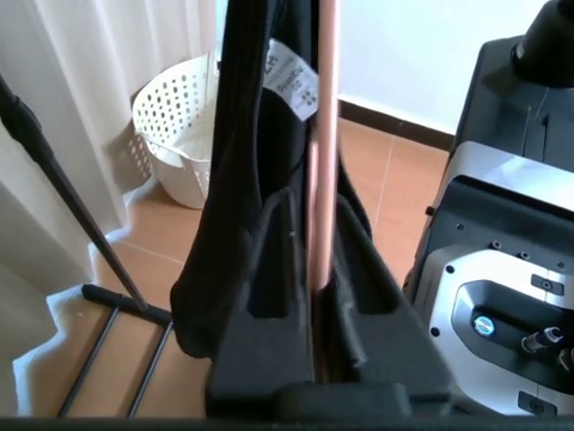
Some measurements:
The surface at (495,111) and the surface at (543,390) are 29.6 cm apart.
The surface at (501,259) appears at a camera distance of 36.1 cm.
The distance between the lens and the surface at (71,371) is 106.7 cm.
From where the picture was taken, the surface at (116,302) is about 115.7 cm away.
The surface at (440,144) and the surface at (99,281) are 136.8 cm apart.
Measured from the camera, the surface at (543,390) is 29.9 cm away.
